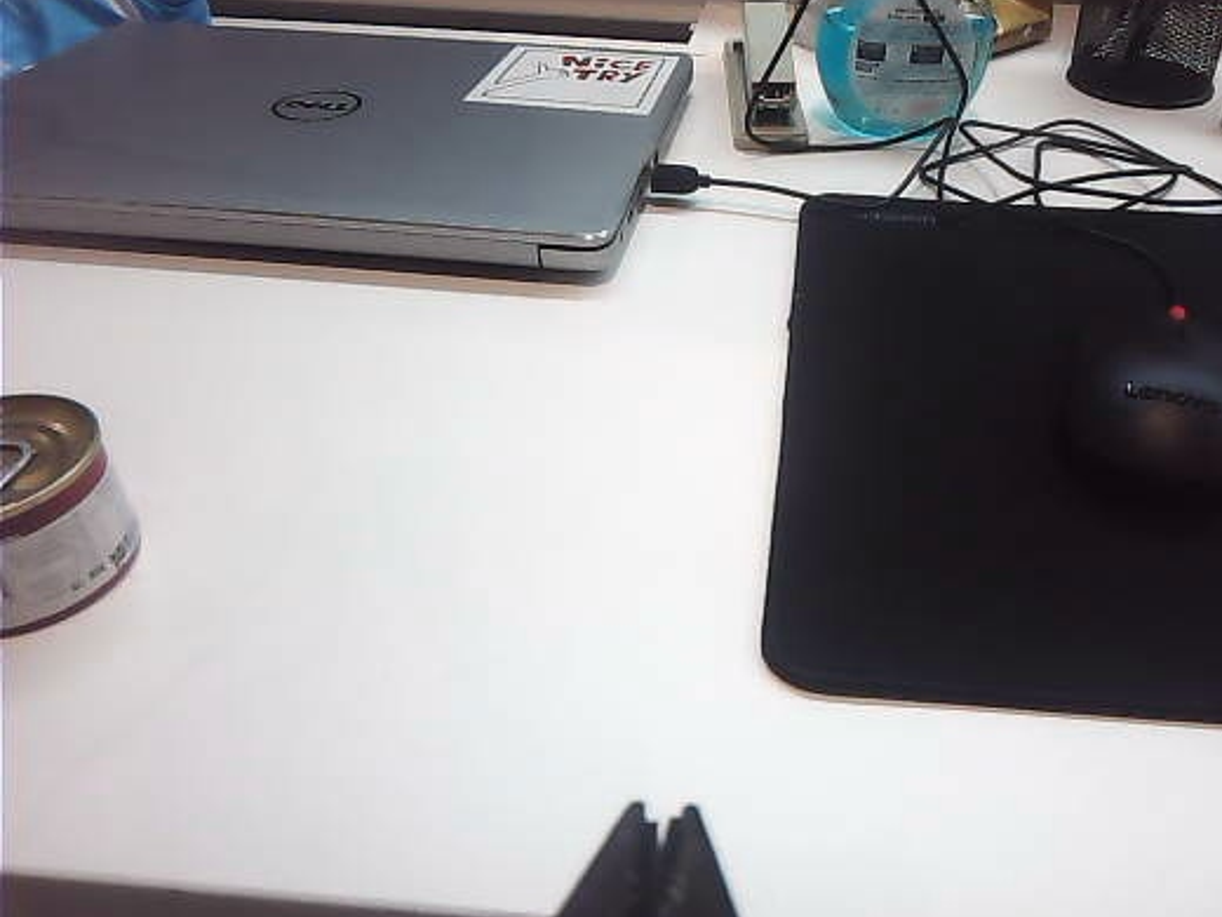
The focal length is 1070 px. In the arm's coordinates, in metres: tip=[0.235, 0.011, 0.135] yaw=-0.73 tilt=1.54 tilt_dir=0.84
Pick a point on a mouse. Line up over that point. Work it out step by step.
Mouse: at (1169, 403)
Where the gripper would land: below the image
Error right in the image ~ 0.126 m
Error up in the image ~ 0.212 m
Image right, in the arm's axes = (cos(yaw), sin(yaw)) = (cos(-0.73), sin(-0.73)) = (0.745, -0.667)
Image up, in the arm's axes = (-sin(yaw), cos(yaw)) = (0.667, 0.745)
Move = error right * image right + error up * image up = 0.126 * (0.745, -0.667) + 0.212 * (0.667, 0.745) = (0.235, 0.074) m
Target = tip + move = (0.235, 0.011) + (0.235, 0.074) = (0.470, 0.085) m
Length of the move = sqrt(0.235**2 + 0.074**2) = 0.246 m
Lined up already (within 0.02 m)? 0.246 >= 0.02, so no
